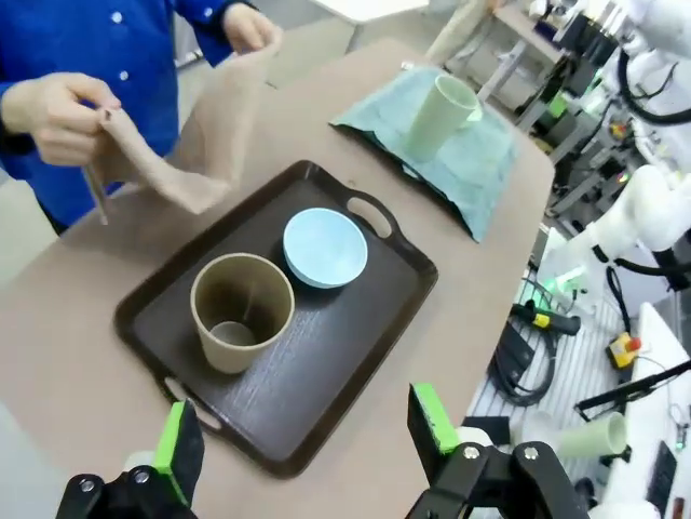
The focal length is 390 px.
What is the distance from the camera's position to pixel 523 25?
5.644ft

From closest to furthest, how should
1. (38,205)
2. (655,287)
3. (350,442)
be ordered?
(350,442), (38,205), (655,287)

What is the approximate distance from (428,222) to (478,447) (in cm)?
60.1

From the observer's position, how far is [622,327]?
3.197 ft

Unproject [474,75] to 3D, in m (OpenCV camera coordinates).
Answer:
(1.165, -1.625, 2.898)

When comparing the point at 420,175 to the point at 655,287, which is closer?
the point at 420,175

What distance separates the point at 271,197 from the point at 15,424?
1.556 feet

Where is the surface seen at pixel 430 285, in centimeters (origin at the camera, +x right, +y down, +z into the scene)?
(13.8, 2.7, 56.7)

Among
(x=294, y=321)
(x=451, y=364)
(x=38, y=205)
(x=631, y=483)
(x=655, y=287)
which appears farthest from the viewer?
(x=655, y=287)

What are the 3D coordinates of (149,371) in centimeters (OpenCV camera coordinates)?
(-20.9, 11.6, 39.2)

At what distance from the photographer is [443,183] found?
2.361 feet

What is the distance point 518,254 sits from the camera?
0.720 metres

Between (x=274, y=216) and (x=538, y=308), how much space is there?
0.633 m

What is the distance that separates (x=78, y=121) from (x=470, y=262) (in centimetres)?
61.5

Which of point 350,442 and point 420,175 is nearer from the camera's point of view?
point 350,442

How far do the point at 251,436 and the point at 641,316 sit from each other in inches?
46.84

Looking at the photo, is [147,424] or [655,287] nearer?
[147,424]

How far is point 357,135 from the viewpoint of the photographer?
714mm

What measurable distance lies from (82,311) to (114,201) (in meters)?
0.168

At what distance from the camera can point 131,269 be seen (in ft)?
1.501

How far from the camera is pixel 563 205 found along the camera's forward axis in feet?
7.396

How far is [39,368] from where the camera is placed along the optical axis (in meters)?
0.360

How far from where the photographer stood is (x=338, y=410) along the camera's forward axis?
1.478 feet
